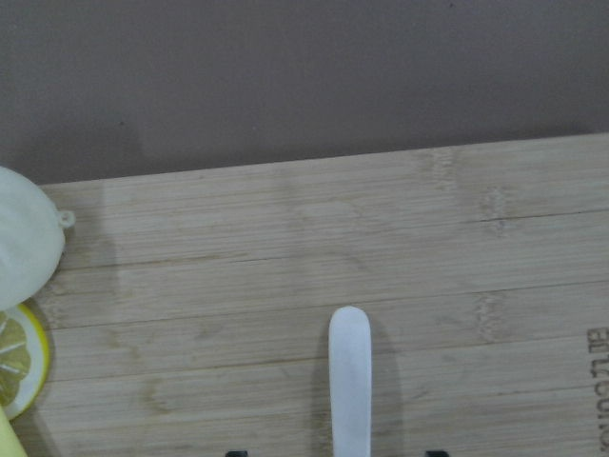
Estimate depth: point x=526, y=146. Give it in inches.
7.6 inches
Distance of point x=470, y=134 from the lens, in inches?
8.1 inches
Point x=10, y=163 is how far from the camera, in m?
0.207 metres
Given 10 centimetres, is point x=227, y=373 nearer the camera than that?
no
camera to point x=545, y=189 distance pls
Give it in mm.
193 millimetres
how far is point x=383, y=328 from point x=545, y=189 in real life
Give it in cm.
9.3 centimetres
